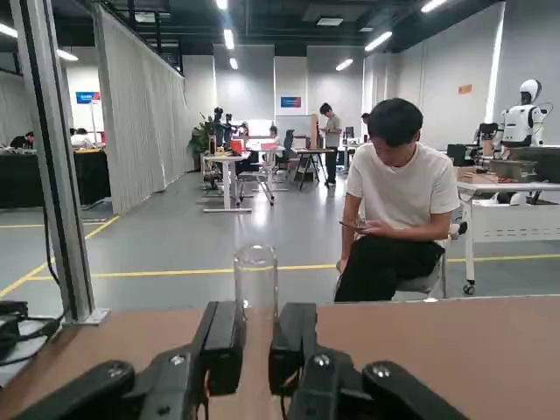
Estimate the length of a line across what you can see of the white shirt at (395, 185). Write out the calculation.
Actual span ≈ 45.0 cm
Edge pixels: (347, 186), (456, 184)
Span in the image = √((456 - 347)² + (186 - 184)²) = 109 px
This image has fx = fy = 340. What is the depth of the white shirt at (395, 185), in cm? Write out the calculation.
Depth = focal length × actual span / span in the image = 340 × 45.0 / 109 = 140.4 cm
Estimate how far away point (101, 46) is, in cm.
407.6
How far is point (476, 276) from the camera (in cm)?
255.3
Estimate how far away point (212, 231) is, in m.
3.719
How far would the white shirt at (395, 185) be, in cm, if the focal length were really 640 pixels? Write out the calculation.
Depth = focal length × actual span / span in the image = 640 × 45.0 / 109 = 264.2 cm
